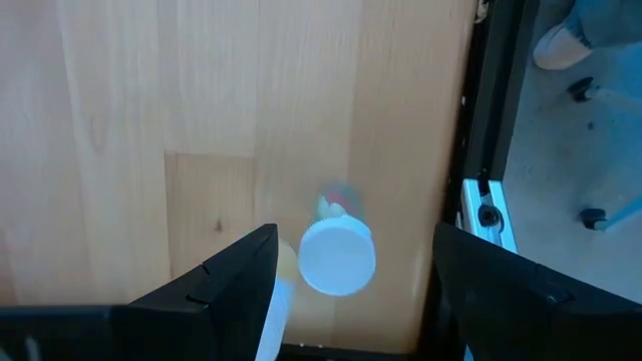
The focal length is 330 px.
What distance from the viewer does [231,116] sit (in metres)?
0.163

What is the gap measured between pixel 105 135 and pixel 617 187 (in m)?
1.281

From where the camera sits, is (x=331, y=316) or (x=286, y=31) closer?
(x=286, y=31)

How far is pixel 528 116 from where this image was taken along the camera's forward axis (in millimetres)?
920

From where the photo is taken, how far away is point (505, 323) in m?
0.067

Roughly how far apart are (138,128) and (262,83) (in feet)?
0.226

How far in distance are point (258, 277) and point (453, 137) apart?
0.408 feet

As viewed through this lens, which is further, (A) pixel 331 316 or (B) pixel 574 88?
(B) pixel 574 88

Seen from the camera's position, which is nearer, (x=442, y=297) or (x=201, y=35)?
(x=201, y=35)

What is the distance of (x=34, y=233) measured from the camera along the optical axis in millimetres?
183

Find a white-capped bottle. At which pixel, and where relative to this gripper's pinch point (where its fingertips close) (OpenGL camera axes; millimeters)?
(337,257), offset (-5, -6, -3)

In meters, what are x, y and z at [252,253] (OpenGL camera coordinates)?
(-0.018, -0.017, -0.080)

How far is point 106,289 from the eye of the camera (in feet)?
0.621

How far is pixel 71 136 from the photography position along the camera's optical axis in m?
0.168

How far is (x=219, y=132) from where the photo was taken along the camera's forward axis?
0.165 meters

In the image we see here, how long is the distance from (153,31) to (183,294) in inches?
5.68

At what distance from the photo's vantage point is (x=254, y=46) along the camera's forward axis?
0.508 ft

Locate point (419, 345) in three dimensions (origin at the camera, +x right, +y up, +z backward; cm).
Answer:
(5.7, -9.6, -19.2)
